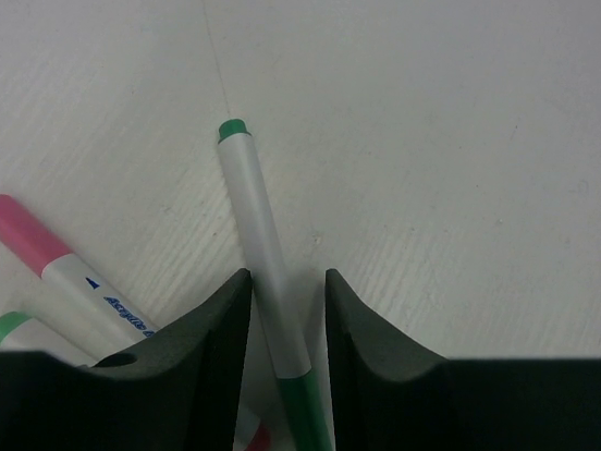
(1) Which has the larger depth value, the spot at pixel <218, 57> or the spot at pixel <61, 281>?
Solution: the spot at pixel <218, 57>
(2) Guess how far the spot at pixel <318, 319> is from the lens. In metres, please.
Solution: approximately 0.152m
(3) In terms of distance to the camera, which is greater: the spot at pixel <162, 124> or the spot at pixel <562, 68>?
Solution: the spot at pixel <562, 68>
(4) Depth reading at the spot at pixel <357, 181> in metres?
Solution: approximately 0.161m
